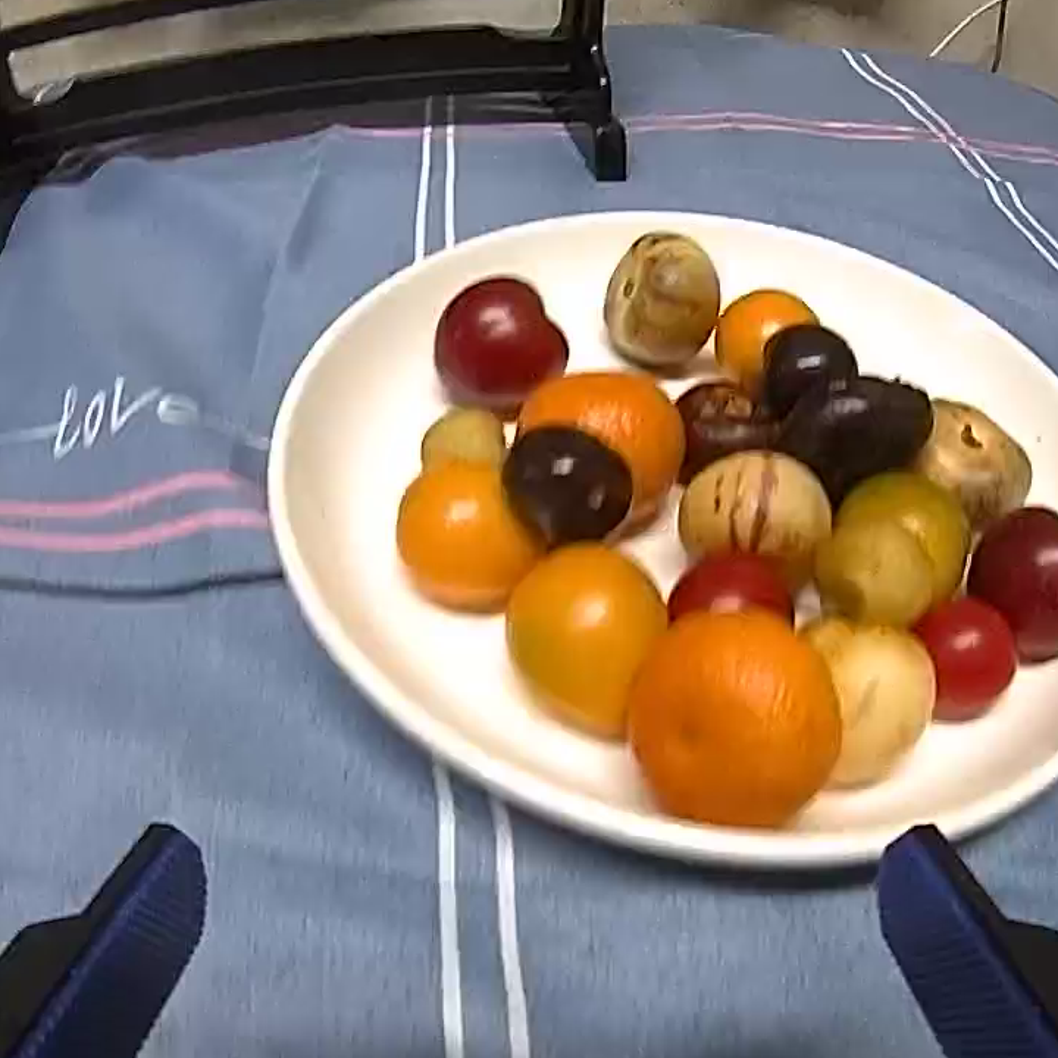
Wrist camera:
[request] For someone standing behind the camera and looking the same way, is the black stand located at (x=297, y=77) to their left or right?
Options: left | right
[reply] left
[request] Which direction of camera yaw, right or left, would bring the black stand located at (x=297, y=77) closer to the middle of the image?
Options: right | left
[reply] left
